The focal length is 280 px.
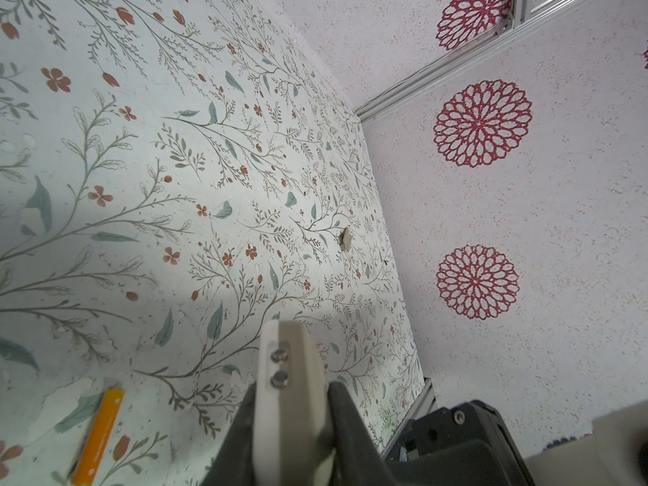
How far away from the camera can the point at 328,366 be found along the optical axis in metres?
0.36

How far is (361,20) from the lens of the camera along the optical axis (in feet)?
2.02

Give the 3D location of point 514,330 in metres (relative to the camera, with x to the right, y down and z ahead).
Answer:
(0.428, 0.187, 0.678)

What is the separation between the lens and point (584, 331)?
2.044ft

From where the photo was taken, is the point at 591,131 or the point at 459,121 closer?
the point at 591,131

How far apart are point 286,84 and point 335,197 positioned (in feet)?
0.68

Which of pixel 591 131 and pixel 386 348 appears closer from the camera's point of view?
pixel 386 348

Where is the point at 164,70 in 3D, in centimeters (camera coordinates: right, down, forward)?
(-15.6, -15.9, 25.3)

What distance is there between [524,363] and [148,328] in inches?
30.16

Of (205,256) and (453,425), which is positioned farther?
(205,256)

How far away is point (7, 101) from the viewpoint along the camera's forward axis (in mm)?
145

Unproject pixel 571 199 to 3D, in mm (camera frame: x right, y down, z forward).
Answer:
(526, -88, 650)

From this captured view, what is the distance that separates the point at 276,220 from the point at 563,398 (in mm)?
702

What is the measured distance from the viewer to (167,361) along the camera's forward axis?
0.623ft

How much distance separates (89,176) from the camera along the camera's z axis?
17.4 cm

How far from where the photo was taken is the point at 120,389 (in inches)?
6.13

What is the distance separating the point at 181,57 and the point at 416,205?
0.68 metres

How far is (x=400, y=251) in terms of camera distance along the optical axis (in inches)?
32.18

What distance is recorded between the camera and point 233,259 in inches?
10.58

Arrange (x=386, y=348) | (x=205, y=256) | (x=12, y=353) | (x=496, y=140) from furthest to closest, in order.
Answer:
(x=496, y=140) > (x=386, y=348) > (x=205, y=256) > (x=12, y=353)

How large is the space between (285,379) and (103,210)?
184mm

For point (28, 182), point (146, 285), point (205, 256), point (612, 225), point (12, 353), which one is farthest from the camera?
point (612, 225)

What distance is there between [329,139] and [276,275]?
36.9 centimetres
